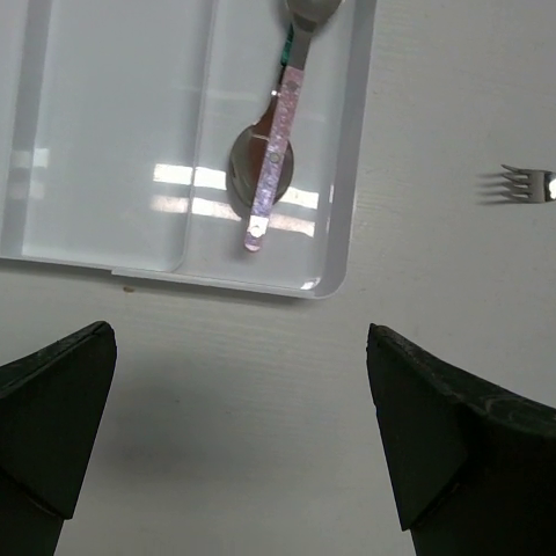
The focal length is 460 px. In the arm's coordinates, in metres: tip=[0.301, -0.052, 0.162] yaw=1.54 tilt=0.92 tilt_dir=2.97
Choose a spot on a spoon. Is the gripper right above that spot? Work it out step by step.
Spoon: at (249, 147)
Spot straight below the gripper: (206, 312)
Gap right in the picture ≈ 0.024 m
Gap up in the picture ≈ 0.103 m
Picture right, in the arm's axes = (cos(yaw), sin(yaw)) = (cos(1.54), sin(1.54)) = (0.031, 1.000)
Picture up, in the arm's axes = (-sin(yaw), cos(yaw)) = (-1.000, 0.031)
Move = gap right × picture right + gap up × picture up = 0.024 × (0.031, 1.000) + 0.103 × (-1.000, 0.031) = (-0.102, 0.027) m
New position = tip + move = (0.301, -0.052) + (-0.102, 0.027) = (0.199, -0.025) m
Length of the move = √((-0.102)² + 0.027²) = 0.106 m
Lined up (within 0.02 m)? 0.106 ≥ 0.02, so no
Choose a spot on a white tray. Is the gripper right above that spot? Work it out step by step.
White tray: at (57, 122)
Spot straight below the gripper: (206, 312)
Gap right in the picture ≈ -0.095 m
Gap up in the picture ≈ 0.119 m
Picture right, in the arm's axes = (cos(yaw), sin(yaw)) = (cos(1.54), sin(1.54)) = (0.031, 1.000)
Picture up, in the arm's axes = (-sin(yaw), cos(yaw)) = (-1.000, 0.031)
Move = gap right × picture right + gap up × picture up = -0.095 × (0.031, 1.000) + 0.119 × (-1.000, 0.031) = (-0.122, -0.091) m
New position = tip + move = (0.301, -0.052) + (-0.122, -0.091) = (0.179, -0.143) m
Length of the move = √((-0.122)² + (-0.091)²) = 0.152 m
Lined up (within 0.02 m)? 0.152 ≥ 0.02, so no
